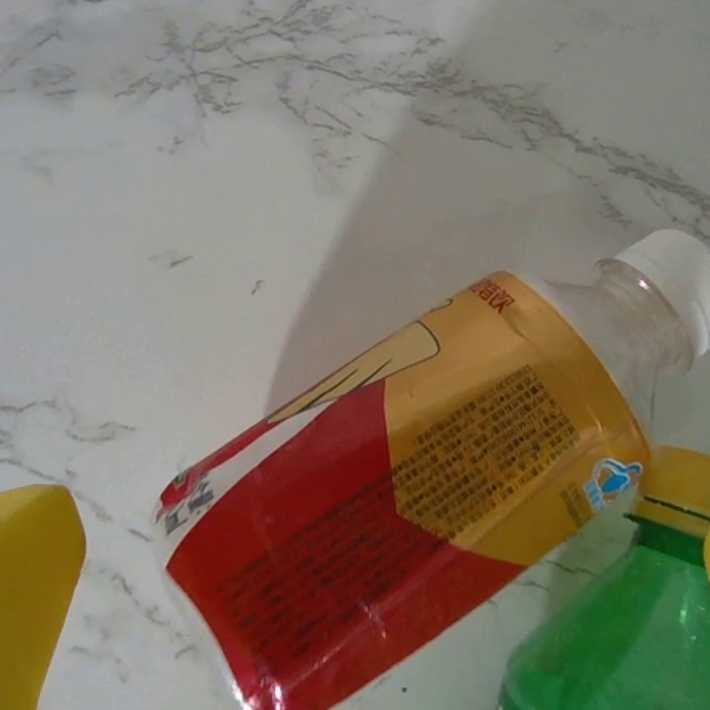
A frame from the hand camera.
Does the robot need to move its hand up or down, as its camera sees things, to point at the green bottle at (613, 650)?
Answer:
Down.
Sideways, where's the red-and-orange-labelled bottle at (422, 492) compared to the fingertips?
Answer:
Right by 0.5 centimetres.
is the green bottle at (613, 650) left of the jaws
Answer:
Nope.
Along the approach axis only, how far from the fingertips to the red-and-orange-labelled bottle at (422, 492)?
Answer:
1.7 centimetres.
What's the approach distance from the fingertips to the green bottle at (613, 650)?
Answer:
0.7 centimetres.
